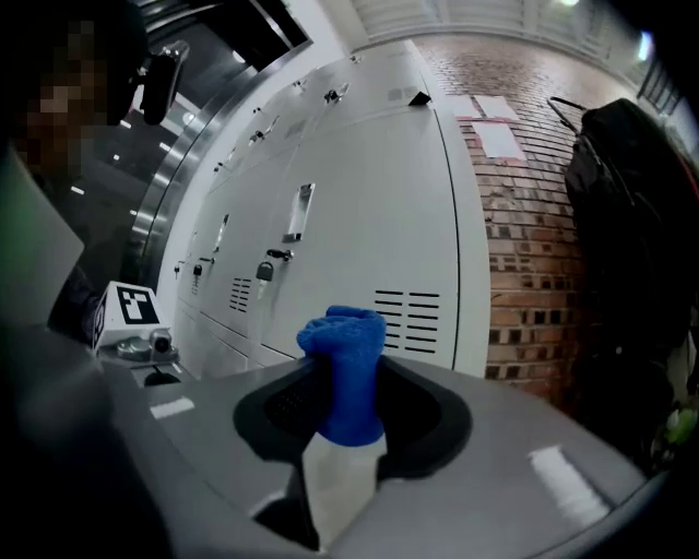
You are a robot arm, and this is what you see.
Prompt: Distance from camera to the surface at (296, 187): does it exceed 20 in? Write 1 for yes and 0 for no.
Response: 0

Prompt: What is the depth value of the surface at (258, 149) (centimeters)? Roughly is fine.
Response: The depth of the surface at (258, 149) is 42 cm.

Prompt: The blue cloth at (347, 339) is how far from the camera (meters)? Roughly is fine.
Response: From the lens, the blue cloth at (347, 339) is about 0.09 m away.

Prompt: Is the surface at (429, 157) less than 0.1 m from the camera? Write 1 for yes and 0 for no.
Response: 0

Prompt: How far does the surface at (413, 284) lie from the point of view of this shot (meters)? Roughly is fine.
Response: Looking through the camera, the surface at (413, 284) is about 0.16 m away.

